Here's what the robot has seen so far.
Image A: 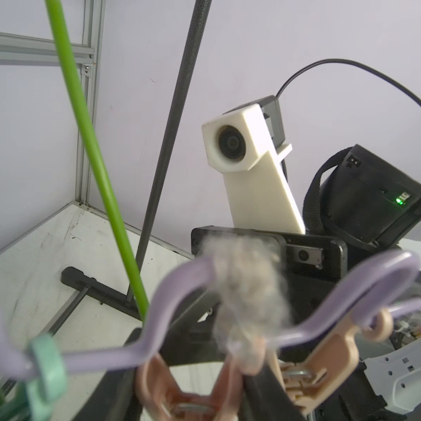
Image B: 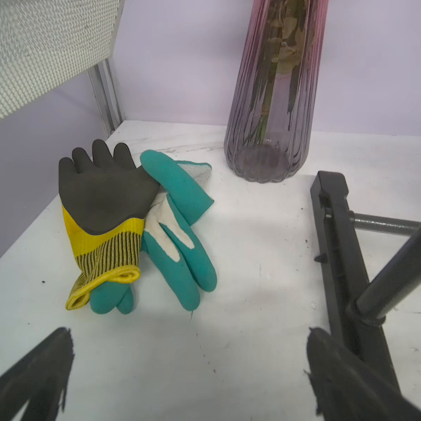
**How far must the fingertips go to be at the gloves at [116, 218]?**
About 0.151 meters.

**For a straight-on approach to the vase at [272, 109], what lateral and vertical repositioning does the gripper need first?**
Right by 0.083 meters, up by 0.063 meters.

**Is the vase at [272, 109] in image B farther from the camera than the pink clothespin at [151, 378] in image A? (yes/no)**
Yes.

